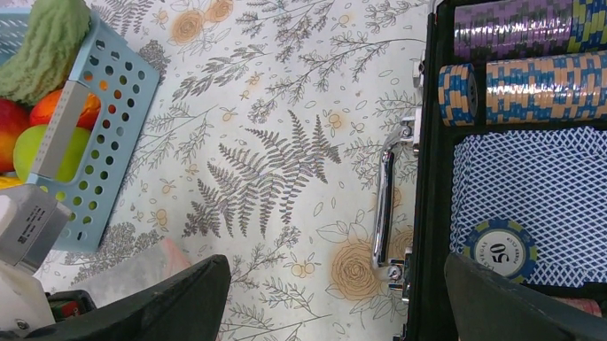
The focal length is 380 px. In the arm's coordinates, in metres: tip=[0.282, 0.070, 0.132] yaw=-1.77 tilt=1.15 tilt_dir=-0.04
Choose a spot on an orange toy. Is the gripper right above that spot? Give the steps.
Orange toy: pixel (43, 110)
Where the gripper would land: (391, 282)
Gap right in the picture ≈ -0.316 m
Gap up in the picture ≈ 0.166 m
Picture right, in the arm's axes = (cos(yaw), sin(yaw)) = (cos(-1.77), sin(-1.77)) = (-0.198, -0.980)
Picture up, in the arm's axes = (-sin(yaw), cos(yaw)) = (0.980, -0.198)
Move = gap right · picture right + gap up · picture up = -0.316 · (-0.198, -0.980) + 0.166 · (0.980, -0.198) = (0.225, 0.277) m
Target = tip + move = (0.282, 0.070) + (0.225, 0.277) = (0.507, 0.347) m
Length of the move = √(0.225² + 0.277²) = 0.357 m
Lined up (within 0.02 m)? 0.357 ≥ 0.02, so no
